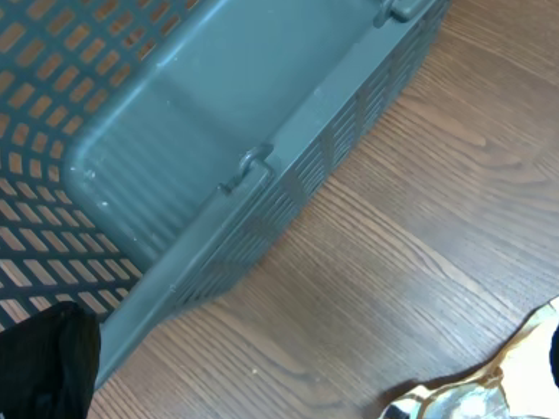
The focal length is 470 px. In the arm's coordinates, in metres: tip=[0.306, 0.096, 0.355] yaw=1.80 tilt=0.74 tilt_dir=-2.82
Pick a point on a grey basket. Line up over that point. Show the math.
Grey basket: at (213, 121)
Spot straight below the gripper: (345, 308)
Error right in the picture ~ -0.137 m
Error up in the picture ~ 0.188 m
Picture right, in the arm's axes = (cos(yaw), sin(yaw)) = (cos(1.80), sin(1.80)) = (-0.227, 0.974)
Picture up, in the arm's axes = (-sin(yaw), cos(yaw)) = (-0.974, -0.227)
Move = error right * picture right + error up * picture up = -0.137 * (-0.227, 0.974) + 0.188 * (-0.974, -0.227) = (-0.152, -0.176) m
Target = tip + move = (0.306, 0.096) + (-0.152, -0.176) = (0.154, -0.080) m
Distance to move = sqrt((-0.152)**2 + (-0.176)**2) = 0.233 m
Lined up already (within 0.02 m)? 0.233 >= 0.02, so no
